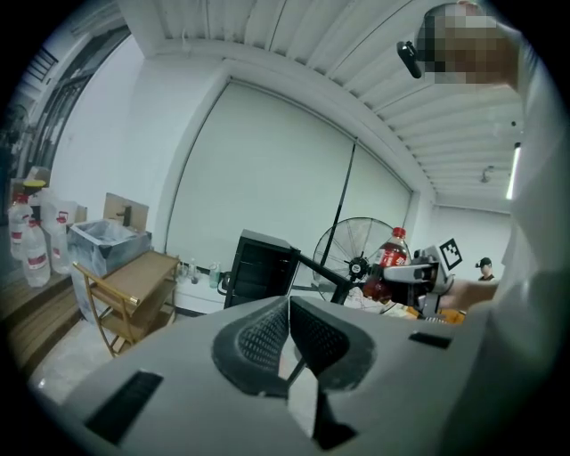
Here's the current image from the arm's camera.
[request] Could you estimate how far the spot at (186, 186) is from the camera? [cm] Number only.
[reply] 108.5
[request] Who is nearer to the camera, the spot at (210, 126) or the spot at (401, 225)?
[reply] spot at (210, 126)
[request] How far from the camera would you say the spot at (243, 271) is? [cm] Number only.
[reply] 107.7
